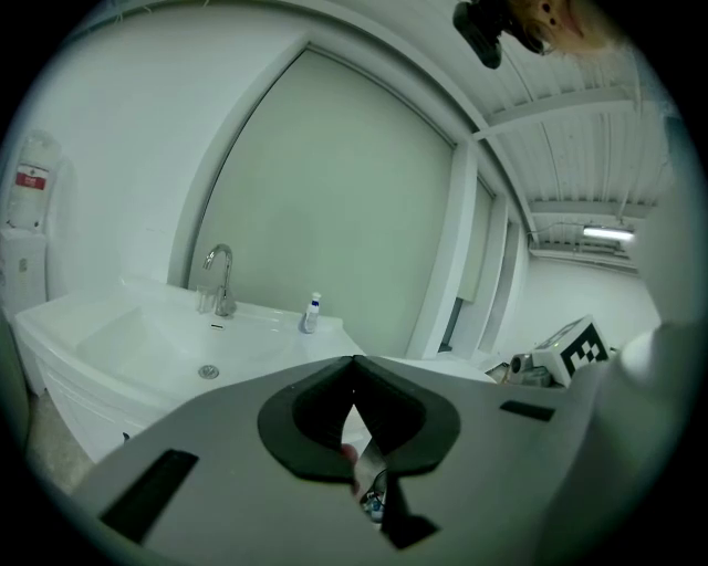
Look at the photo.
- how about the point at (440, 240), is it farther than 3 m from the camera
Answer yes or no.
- no
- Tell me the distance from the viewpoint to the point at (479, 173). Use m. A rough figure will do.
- approximately 1.4 m
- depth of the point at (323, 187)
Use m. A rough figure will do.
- approximately 0.8 m
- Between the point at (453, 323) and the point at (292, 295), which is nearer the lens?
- the point at (292, 295)
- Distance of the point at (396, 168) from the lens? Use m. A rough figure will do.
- approximately 1.0 m
